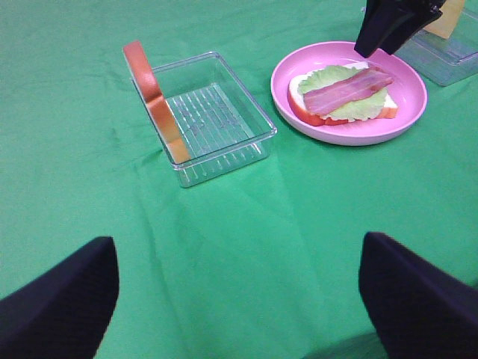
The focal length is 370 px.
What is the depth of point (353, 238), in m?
0.397
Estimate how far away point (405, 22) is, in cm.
44.1
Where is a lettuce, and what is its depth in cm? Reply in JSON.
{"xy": [366, 108], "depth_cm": 49.3}
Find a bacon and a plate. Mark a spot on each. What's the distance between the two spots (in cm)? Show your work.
Bacon: at (324, 100), depth ≈ 49.4 cm
Plate: at (407, 90), depth ≈ 52.8 cm
Offset across the image ≈ 12.6 cm
Depth offset = 52.8 − 49.4 = 3.4 cm
Total distance = √(offset across the image² + depth offset²) = √(12.6² + 3.4²) = 13.1 cm
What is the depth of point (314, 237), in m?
0.398
